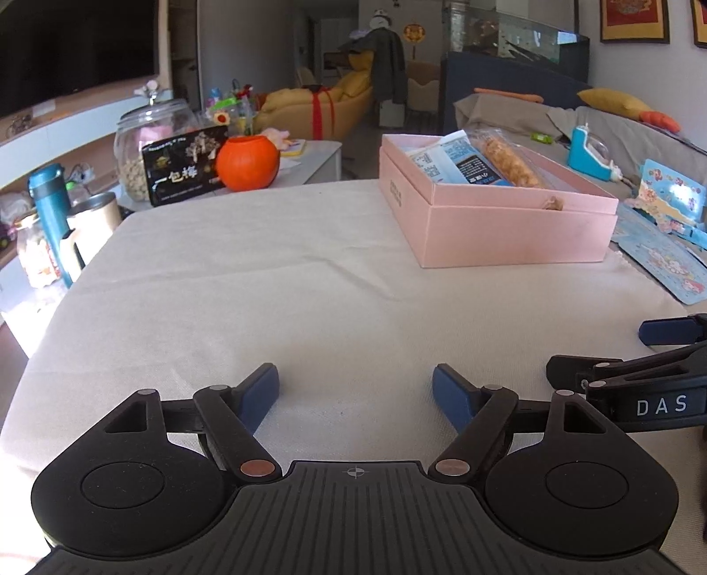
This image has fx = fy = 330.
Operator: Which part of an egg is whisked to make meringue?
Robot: The egg white
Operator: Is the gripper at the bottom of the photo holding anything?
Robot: No, its jaws are open and empty.
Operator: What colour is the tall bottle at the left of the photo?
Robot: Blue
Operator: At what distance from the camera does the black snack box at pixel (188,166) appear?
Robot: Maybe 71.2cm.
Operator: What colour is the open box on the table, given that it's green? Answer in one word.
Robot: Pink
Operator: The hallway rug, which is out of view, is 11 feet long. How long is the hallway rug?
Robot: 11 feet
Operator: Tell me the distance from the viewpoint to the pink box at pixel (513,230).
Robot: Roughly 23.6cm from the viewpoint.
